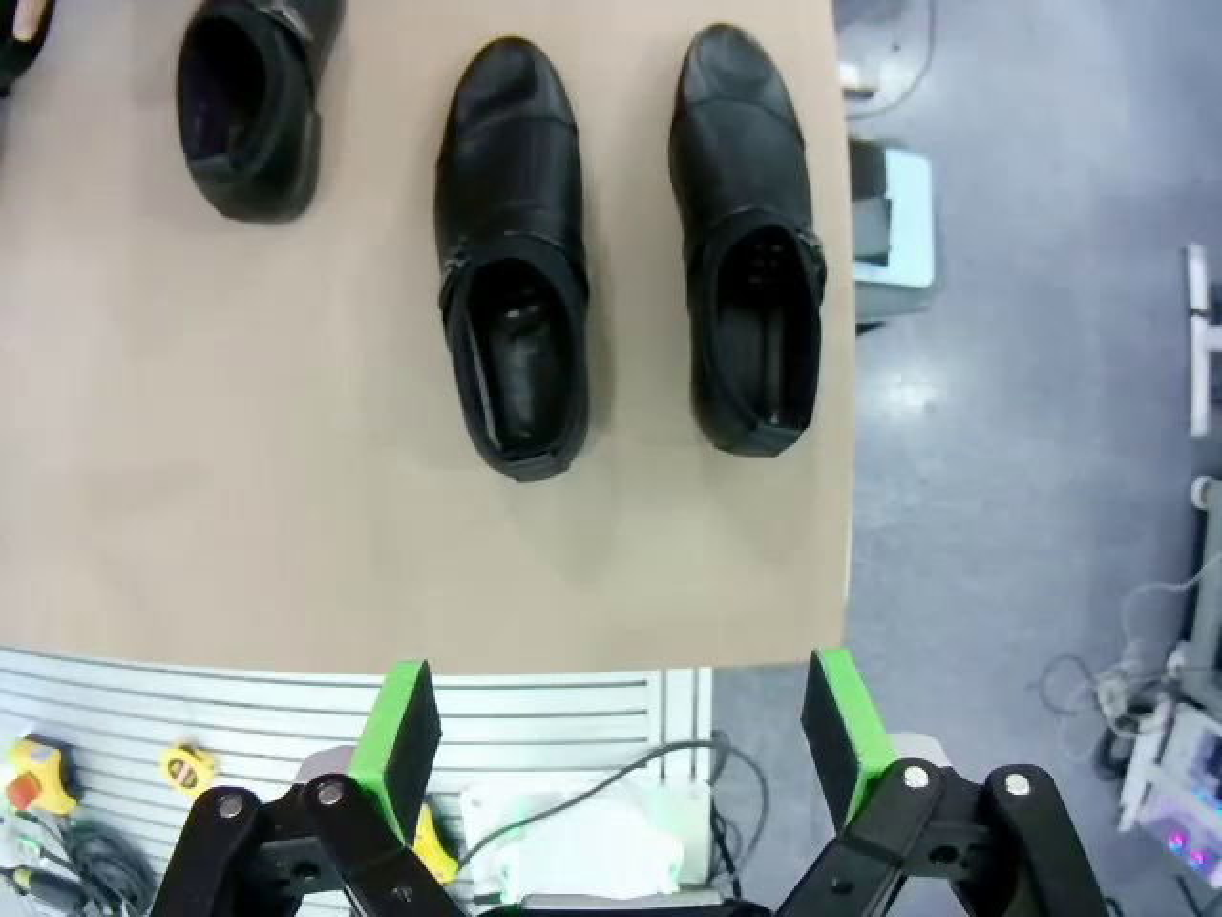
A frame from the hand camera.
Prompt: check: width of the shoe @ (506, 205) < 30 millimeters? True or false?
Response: false

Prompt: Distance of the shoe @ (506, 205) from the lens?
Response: 348 millimeters

